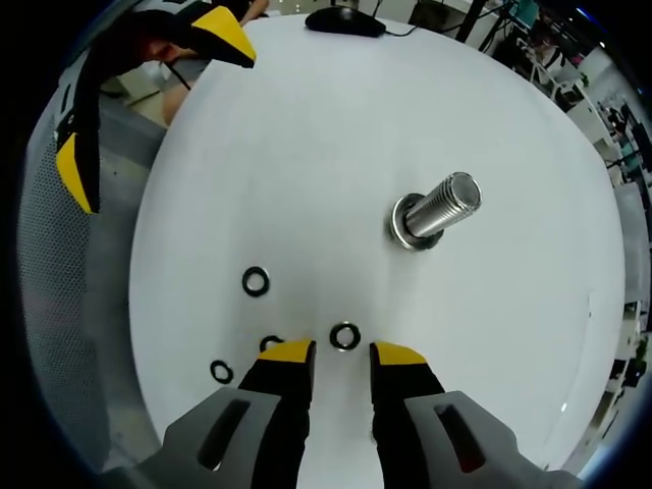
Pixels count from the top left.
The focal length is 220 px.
The z-distance from the camera to the washer at 344,334 is five inches.
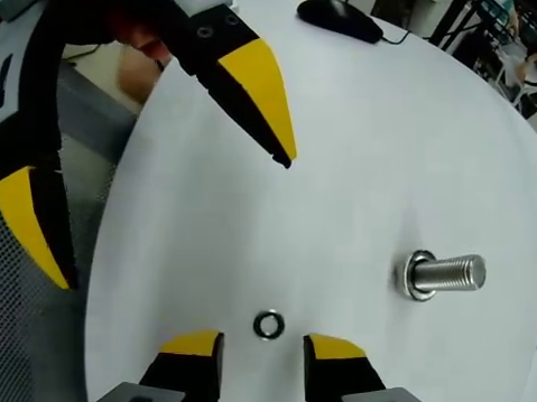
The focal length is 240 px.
The z-distance from the camera to the loose washer at 268,324 is five inches.
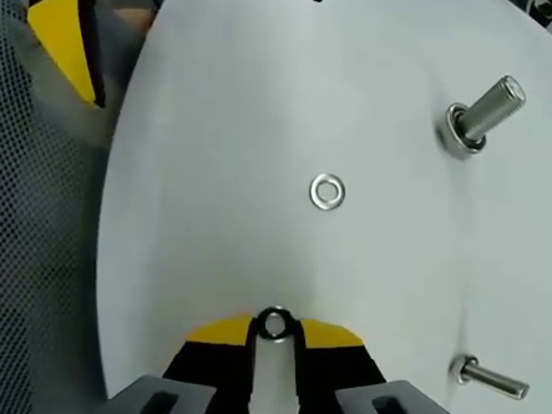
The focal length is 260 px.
The z-distance from the camera to the loose washer at 327,192 is five inches.
